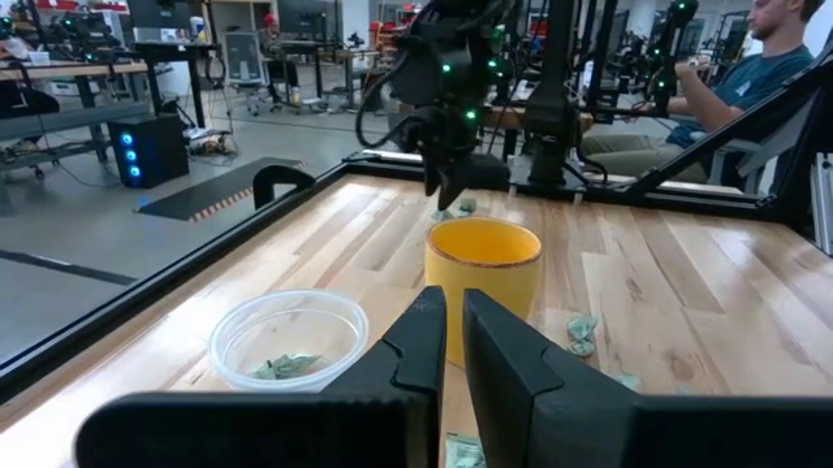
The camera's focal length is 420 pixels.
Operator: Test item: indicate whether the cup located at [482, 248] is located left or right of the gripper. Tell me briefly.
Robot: From what I can see, right.
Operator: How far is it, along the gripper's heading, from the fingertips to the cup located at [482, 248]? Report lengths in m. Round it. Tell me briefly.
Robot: I'd say 0.23 m.
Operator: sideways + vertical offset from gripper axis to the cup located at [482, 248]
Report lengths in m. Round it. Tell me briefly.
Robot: Move the gripper 0.04 m right and 0.07 m down.
